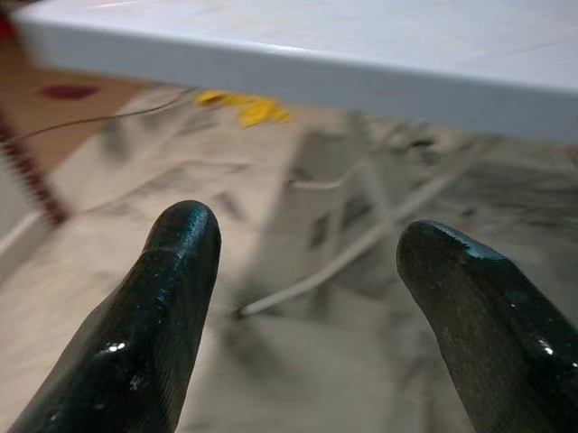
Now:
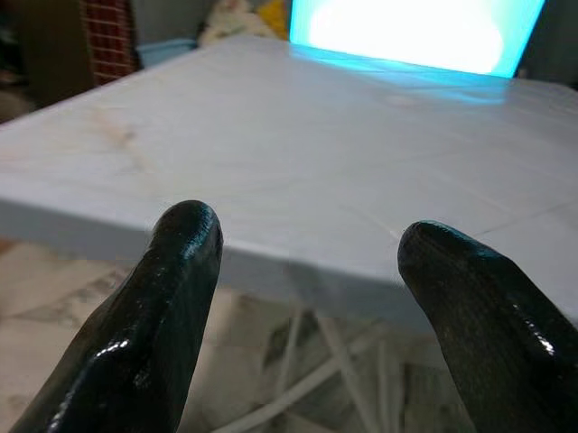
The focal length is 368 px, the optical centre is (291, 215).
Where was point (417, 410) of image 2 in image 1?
hidden
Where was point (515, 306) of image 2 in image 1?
on the gripper
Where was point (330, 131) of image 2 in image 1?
out of view
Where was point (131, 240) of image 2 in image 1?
[162, 79]
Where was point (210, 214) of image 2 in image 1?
on the gripper
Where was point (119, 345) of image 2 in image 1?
on the gripper
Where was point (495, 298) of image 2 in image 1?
on the gripper
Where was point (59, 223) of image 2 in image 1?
[104, 70]
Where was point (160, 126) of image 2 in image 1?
out of view
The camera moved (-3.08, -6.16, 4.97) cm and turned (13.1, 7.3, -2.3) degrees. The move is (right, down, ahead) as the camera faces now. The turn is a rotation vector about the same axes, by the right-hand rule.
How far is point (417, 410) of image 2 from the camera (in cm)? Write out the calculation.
Same point in image 1: hidden, so can't triangulate
Depth ≈ 86.0 cm
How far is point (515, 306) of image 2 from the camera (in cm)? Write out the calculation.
Same point in image 1: it moves with the camera, so can't triangulate
Depth ≈ 6.3 cm
